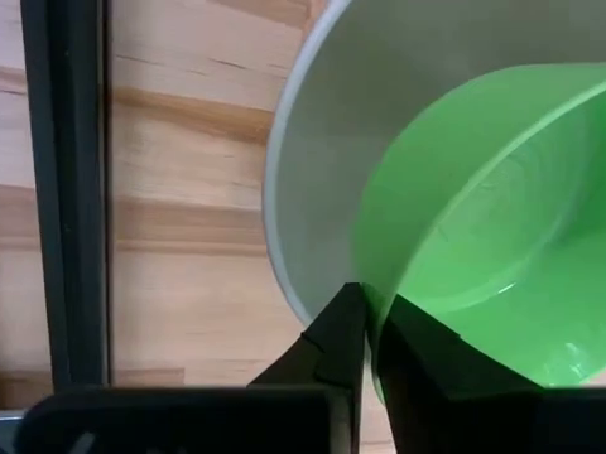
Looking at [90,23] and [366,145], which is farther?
[366,145]

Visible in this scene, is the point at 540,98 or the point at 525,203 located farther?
the point at 525,203

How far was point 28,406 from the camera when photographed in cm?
20.6

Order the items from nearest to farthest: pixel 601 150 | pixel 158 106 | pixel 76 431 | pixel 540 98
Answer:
pixel 76 431 → pixel 540 98 → pixel 601 150 → pixel 158 106

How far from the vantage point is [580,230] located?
134mm

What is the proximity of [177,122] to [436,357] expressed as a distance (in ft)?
0.47

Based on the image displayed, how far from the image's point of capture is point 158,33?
6.17 inches

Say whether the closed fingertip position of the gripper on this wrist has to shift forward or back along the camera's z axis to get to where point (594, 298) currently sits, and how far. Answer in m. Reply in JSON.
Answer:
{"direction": "forward", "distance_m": 0.023}

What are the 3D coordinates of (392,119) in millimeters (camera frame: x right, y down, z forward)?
(39, -47, 174)

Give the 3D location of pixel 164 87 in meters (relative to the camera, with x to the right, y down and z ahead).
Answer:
(-0.054, -0.055, 0.164)

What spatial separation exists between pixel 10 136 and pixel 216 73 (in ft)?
0.26

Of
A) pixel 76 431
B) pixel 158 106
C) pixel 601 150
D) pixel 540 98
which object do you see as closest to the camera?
pixel 76 431

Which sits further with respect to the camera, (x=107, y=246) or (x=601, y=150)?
(x=107, y=246)

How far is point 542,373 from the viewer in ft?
0.41

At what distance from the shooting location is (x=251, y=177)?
18.5 centimetres

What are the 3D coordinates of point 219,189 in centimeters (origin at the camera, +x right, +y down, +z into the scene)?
(-3.7, -1.7, 18.4)

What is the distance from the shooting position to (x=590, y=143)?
0.12 metres

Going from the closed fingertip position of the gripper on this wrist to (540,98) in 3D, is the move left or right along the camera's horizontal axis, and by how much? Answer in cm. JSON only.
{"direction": "right", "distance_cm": 2.7}

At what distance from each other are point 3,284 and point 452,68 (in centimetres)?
21.3

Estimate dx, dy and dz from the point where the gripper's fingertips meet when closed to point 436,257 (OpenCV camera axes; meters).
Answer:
(0.024, -0.010, 0.018)

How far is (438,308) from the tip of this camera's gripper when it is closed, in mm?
41

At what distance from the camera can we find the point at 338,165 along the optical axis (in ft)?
0.56

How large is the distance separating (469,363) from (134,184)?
0.15m

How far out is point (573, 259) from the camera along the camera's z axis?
136mm

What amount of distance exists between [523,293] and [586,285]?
0.81 inches

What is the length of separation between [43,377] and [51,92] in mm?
137

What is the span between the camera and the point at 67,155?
6.05 inches
